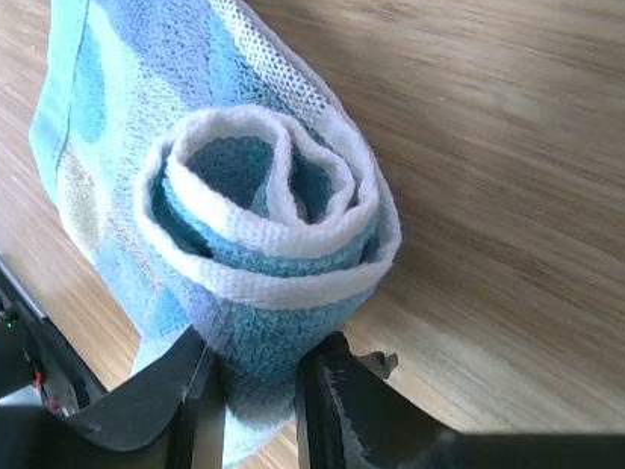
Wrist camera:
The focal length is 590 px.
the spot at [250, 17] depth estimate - 13 centimeters
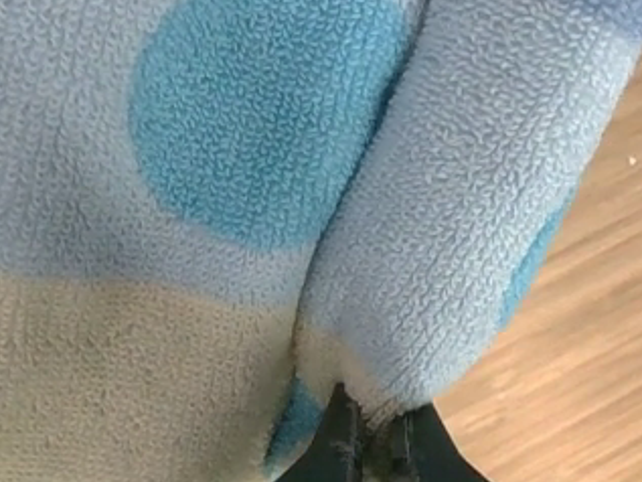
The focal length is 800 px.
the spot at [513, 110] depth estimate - 11 centimeters
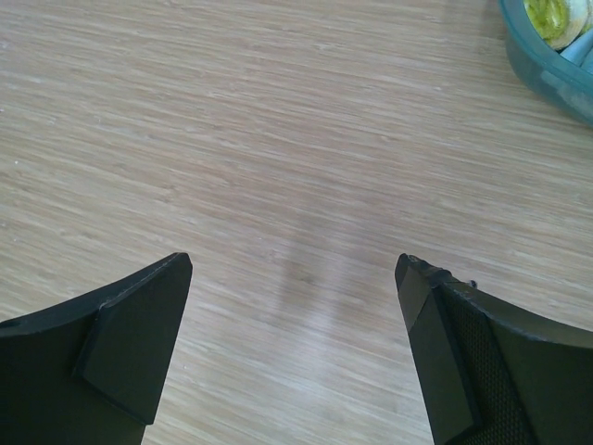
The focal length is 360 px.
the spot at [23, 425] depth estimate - 7 centimeters
